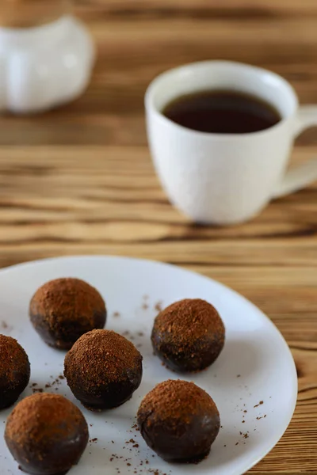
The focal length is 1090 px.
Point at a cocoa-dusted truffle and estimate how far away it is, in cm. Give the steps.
Pixel: (179, 421)
Edge pixels: (154, 388), (205, 455)
Size in pixels = sqrt((205 - 154)^2 + (455 - 388)^2) = 84 px
Actual size ≈ 3.4 cm
Depth = focal length * actual size / size in pixels = 1090 * 3.4 / 84 = 44.1 cm
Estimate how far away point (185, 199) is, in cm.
58.8
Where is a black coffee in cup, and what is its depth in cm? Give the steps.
Pixel: (223, 112)
Edge pixels: (164, 109), (280, 115)
Size in pixels = sqrt((280 - 164)^2 + (115 - 109)^2) = 116 px
Actual size ≈ 6.3 cm
Depth = focal length * actual size / size in pixels = 1090 * 6.3 / 116 = 59.2 cm
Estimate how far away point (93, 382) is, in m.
0.46
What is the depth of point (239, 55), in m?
0.77
